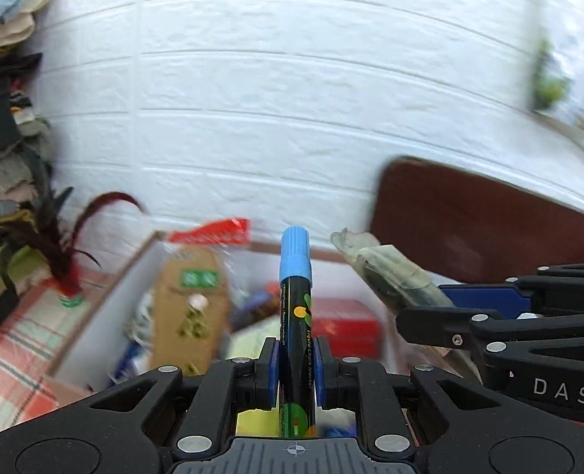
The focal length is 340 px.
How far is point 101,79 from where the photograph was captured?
0.371m

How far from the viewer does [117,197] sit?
17.24 inches

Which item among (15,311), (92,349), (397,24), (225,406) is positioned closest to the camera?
(225,406)

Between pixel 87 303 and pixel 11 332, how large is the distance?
0.454 ft

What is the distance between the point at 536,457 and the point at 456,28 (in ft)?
1.311

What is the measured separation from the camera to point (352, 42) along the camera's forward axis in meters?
0.322

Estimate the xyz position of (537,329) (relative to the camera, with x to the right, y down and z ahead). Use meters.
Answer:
(0.089, 0.031, 0.094)

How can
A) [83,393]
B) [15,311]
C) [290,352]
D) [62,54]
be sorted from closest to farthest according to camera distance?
[290,352] < [83,393] < [62,54] < [15,311]

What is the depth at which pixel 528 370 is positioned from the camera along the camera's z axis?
0.255 ft

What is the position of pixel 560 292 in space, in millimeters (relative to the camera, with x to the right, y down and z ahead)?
(144, 26, 136)

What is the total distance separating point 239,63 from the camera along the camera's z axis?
35.0 cm

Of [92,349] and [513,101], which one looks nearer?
[92,349]

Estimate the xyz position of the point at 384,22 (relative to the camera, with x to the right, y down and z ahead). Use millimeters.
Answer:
(99, -239, 305)

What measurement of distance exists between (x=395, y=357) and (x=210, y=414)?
26.3cm

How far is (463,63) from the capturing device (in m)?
0.309

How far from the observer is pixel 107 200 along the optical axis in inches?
17.01

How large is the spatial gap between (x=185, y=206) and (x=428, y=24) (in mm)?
385

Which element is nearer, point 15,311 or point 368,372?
point 368,372

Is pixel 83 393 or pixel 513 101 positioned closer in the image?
pixel 83 393

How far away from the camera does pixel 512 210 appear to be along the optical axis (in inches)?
14.04

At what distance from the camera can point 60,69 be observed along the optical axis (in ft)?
1.196

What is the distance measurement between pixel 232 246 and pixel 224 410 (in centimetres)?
31.5

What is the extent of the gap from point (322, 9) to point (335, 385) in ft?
1.206
